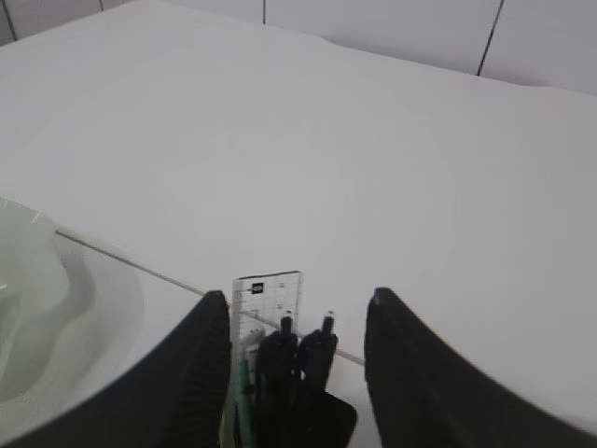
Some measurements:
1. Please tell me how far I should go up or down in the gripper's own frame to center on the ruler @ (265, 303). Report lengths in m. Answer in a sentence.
Move the gripper 0.042 meters down.
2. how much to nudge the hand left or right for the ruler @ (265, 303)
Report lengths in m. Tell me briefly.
About 0.012 meters to the left.
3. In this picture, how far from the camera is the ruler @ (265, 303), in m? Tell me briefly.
0.189 meters or so.
